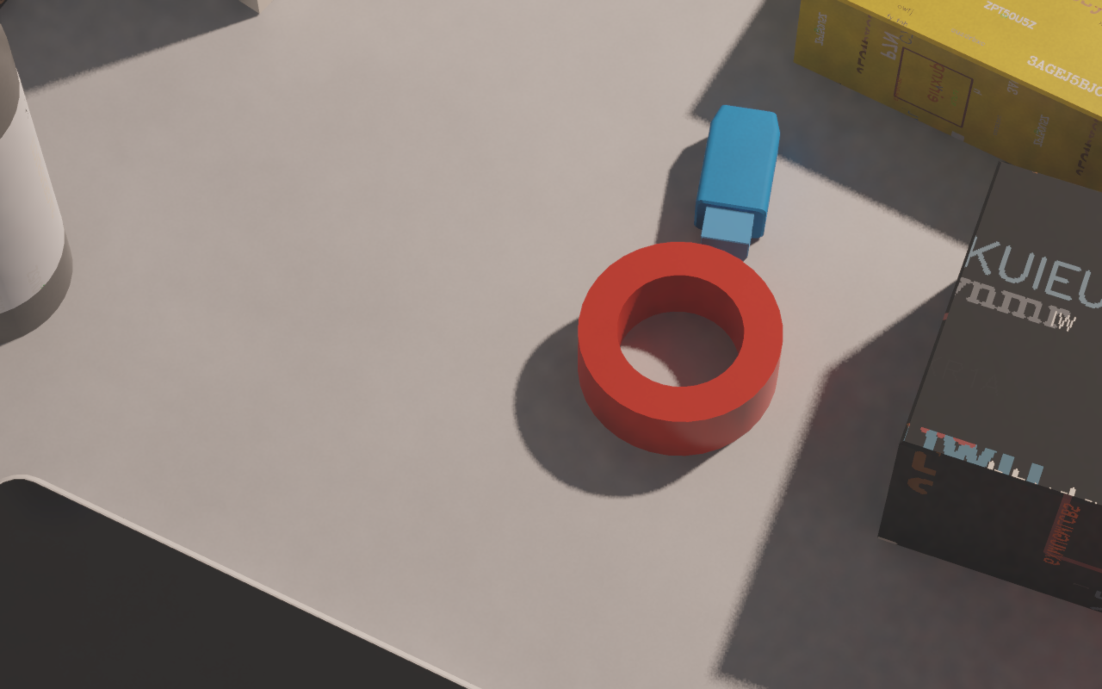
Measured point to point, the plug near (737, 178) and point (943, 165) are 5.9cm apart.
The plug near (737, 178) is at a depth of 73.9cm.
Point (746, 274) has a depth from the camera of 72.0cm.
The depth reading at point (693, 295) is 72.8cm.
